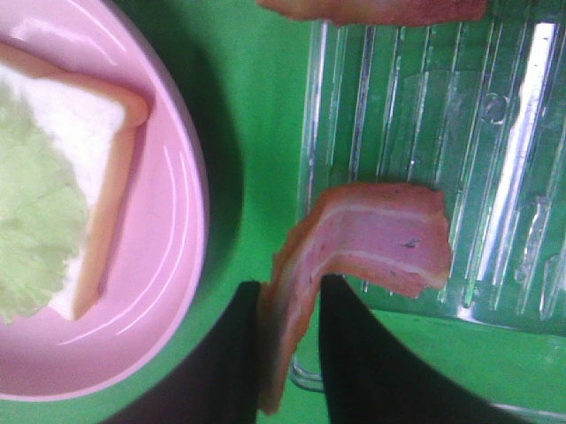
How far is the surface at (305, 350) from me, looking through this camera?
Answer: 21.8 cm.
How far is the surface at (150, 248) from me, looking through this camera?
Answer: 20.8 cm.
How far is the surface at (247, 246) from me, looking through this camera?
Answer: 20.5 cm.
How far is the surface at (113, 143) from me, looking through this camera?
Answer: 17.4 cm.
